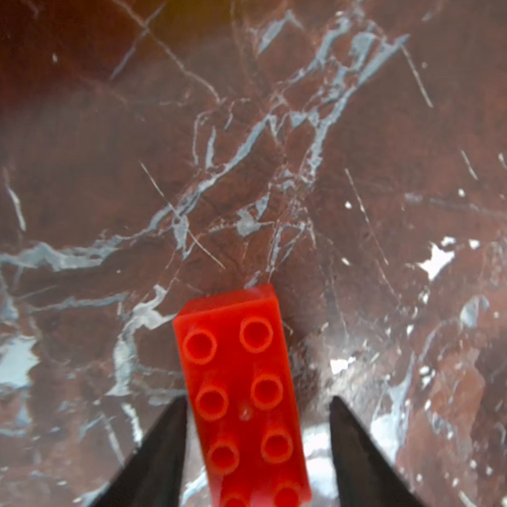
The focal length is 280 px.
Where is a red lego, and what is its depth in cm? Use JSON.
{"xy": [229, 331], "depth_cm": 8.2}
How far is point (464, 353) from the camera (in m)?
0.11
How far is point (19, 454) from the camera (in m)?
0.11
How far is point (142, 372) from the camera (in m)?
0.10
